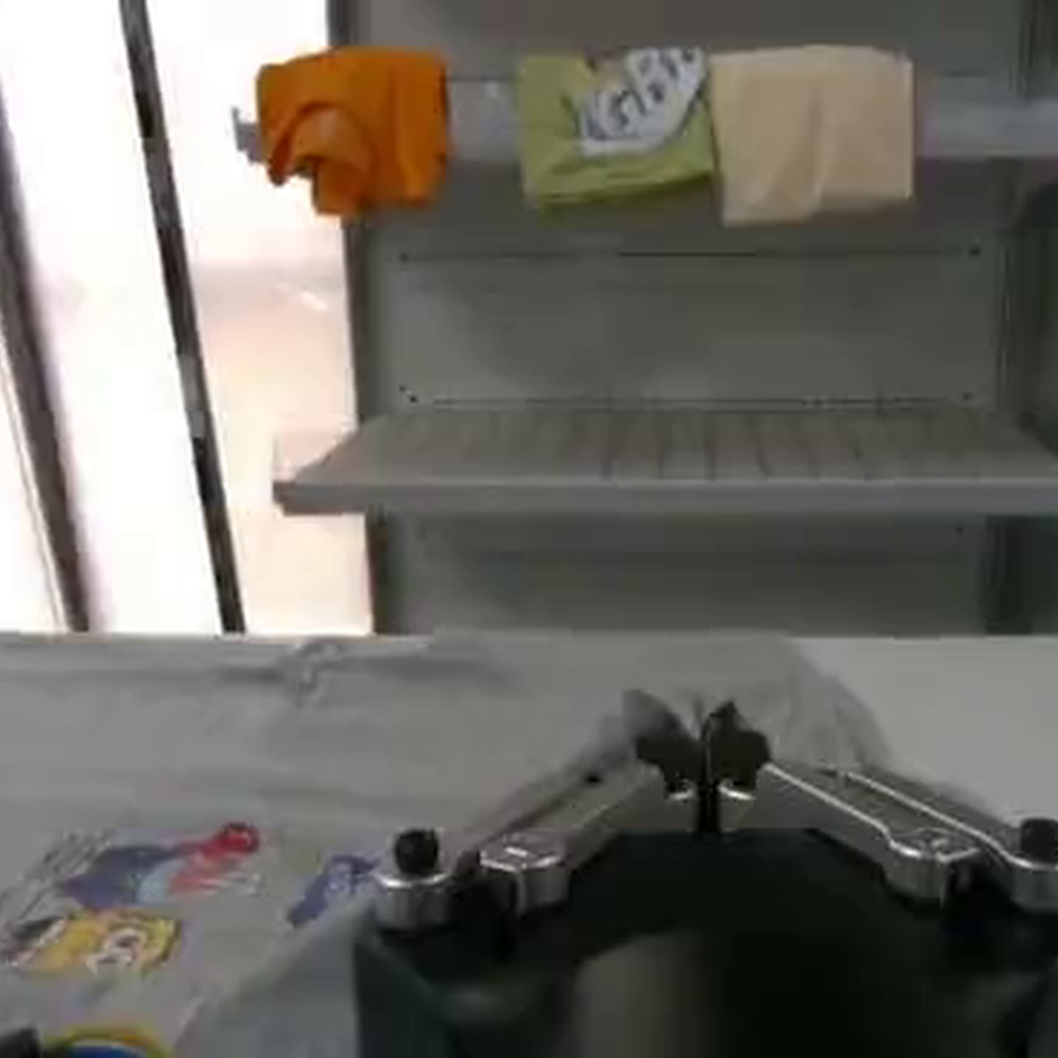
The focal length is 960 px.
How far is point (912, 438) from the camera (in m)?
1.183
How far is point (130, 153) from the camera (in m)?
1.525
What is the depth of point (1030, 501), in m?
1.019
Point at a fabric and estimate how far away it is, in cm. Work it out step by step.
Location: (616, 142)
Edges: (518, 134), (707, 117)
Size in pixels = √((707 - 518)² + (134 - 117)²) = 190 px
Real size ≈ 18.3 cm
Depth = focal length × real size / size in pixels = 960 × 18.3 / 190 = 92.5 cm
